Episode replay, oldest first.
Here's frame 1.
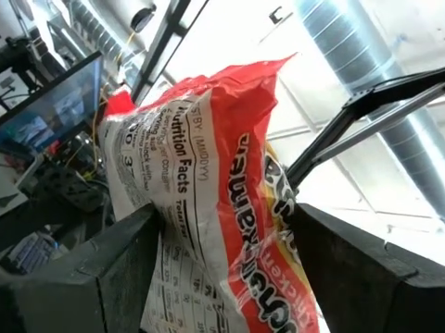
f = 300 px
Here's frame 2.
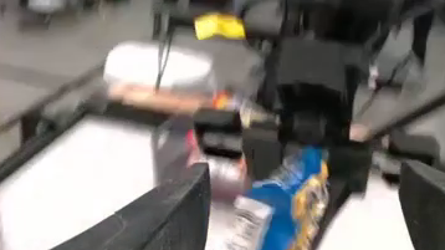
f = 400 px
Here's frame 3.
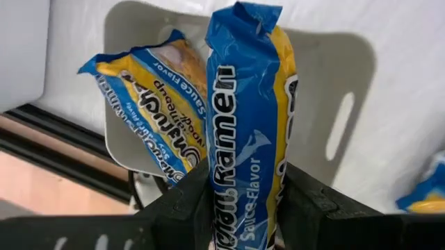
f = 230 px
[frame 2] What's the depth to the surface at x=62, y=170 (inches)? I'd estimate 26.6 inches.
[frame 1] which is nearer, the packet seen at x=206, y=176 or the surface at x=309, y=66 The packet seen at x=206, y=176 is the nearer one.
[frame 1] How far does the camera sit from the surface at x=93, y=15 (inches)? 157.7 inches, roughly.
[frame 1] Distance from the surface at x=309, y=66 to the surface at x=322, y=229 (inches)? approx 96.2 inches
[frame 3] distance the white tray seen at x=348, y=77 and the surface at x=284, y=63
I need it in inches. Straight line: 7.7 inches.
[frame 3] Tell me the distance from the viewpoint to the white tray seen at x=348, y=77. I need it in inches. 8.8 inches.
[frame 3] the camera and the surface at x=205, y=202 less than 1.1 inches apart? no
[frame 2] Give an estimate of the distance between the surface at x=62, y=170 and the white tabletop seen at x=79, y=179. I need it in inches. It's about 1.5 inches.
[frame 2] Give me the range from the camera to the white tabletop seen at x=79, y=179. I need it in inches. I'd estimate 25.9 inches.
